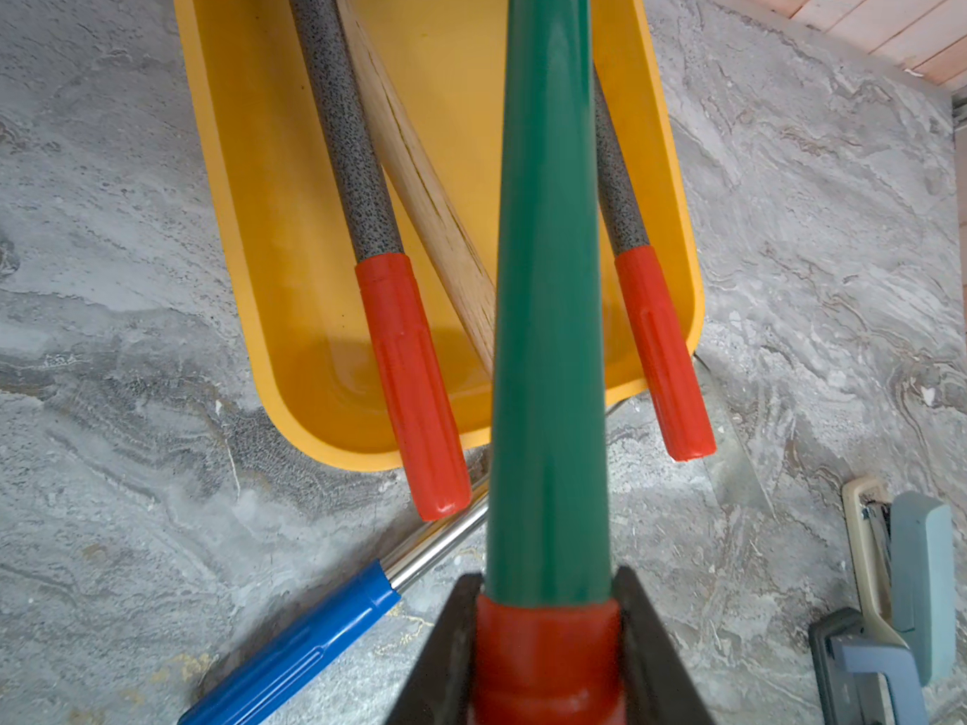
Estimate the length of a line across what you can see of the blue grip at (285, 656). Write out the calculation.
Physical size ≈ 2.7 cm
Opposite edges: (272, 641), (307, 683)
Size in the image = √((307 - 272)² + (683 - 641)²) = 55 px
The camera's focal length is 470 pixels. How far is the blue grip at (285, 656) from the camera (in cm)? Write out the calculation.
Distance = focal length × physical size / size in the image = 470 × 2.7 / 55 = 23.1 cm
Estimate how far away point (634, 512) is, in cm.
34.0
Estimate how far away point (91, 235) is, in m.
0.246
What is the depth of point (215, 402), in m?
0.258
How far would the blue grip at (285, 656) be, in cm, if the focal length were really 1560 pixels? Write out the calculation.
Distance = focal length × physical size / size in the image = 1560 × 2.7 / 55 = 76.6 cm
